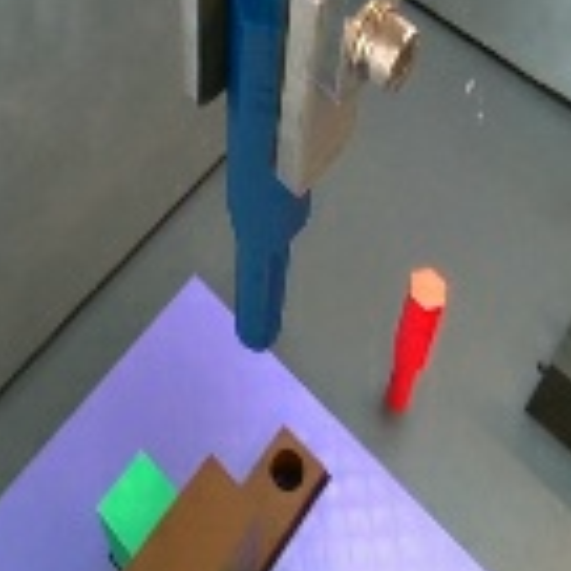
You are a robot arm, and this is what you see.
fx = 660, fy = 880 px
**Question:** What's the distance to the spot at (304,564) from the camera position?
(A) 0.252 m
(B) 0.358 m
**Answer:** (B)

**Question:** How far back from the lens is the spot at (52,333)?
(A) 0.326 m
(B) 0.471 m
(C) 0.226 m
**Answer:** (B)

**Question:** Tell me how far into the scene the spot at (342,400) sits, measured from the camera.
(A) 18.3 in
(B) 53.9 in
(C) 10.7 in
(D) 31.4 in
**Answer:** (A)

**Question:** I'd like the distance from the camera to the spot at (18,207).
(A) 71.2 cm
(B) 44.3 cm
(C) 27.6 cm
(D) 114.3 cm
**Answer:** (B)

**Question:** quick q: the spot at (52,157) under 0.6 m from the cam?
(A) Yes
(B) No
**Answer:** (A)

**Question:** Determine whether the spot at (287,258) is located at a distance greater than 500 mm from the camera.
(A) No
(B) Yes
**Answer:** (A)

